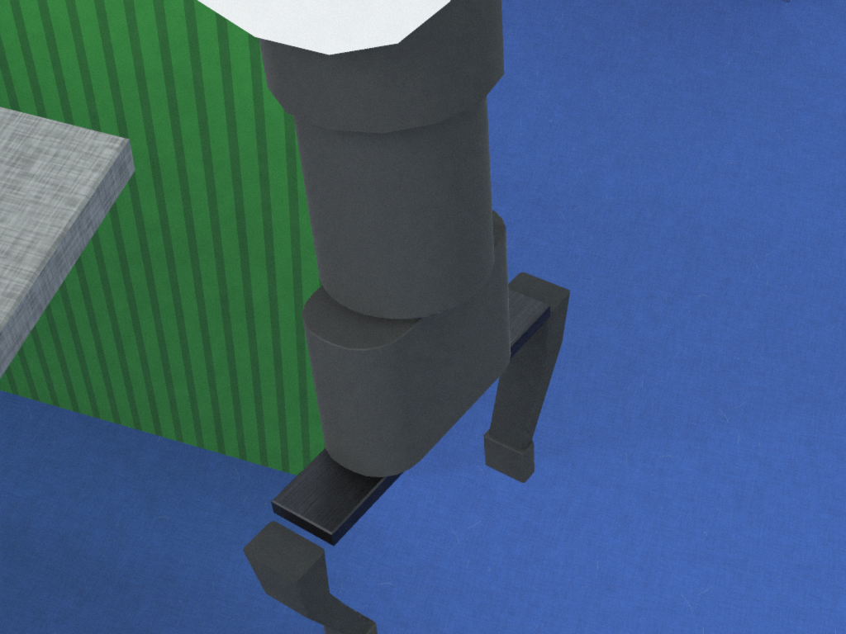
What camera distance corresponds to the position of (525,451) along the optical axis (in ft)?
1.558

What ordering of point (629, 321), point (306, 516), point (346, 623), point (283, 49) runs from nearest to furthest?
point (283, 49) < point (306, 516) < point (346, 623) < point (629, 321)

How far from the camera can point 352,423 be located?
374 millimetres

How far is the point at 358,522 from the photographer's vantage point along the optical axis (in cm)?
162.7

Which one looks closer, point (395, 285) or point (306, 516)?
point (395, 285)

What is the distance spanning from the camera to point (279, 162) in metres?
1.240

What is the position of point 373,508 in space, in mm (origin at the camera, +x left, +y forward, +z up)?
(63, 1640, -241)

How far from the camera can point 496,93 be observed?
2149 millimetres

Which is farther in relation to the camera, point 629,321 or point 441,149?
point 629,321

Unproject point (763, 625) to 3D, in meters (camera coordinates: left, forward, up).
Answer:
(-0.407, 1.560, -0.368)

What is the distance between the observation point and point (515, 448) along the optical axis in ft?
1.562

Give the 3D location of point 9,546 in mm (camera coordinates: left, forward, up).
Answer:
(502, 1586, -278)

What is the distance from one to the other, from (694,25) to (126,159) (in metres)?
1.687

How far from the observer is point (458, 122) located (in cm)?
32.4

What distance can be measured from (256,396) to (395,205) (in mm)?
1247

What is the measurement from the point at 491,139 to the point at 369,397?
5.729 feet

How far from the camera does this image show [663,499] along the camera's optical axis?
5.468 feet

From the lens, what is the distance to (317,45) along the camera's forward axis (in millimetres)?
289

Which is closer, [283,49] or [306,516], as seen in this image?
[283,49]

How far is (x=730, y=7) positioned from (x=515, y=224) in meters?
0.679

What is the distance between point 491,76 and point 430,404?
0.350ft

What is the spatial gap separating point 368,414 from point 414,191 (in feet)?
0.239

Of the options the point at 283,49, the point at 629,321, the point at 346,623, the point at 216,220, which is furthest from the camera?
the point at 629,321
